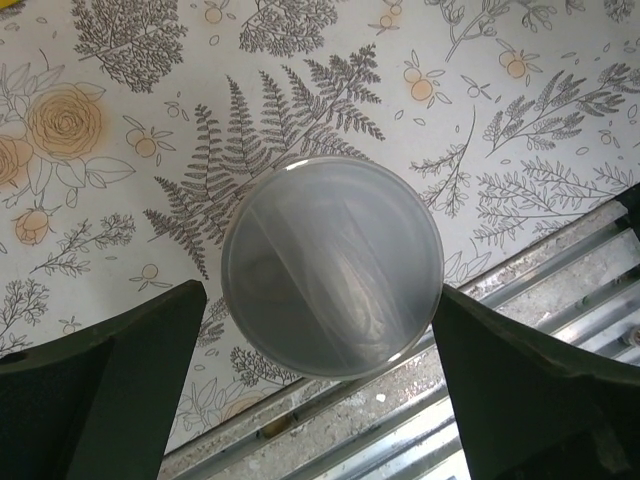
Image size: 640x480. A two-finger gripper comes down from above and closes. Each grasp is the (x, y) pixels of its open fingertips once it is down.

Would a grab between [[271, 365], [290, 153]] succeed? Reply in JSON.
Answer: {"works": true}

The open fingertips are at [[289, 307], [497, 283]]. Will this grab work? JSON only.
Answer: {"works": false, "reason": "finger_hits_object"}

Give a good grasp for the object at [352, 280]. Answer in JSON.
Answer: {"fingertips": [[218, 288], [433, 232]]}

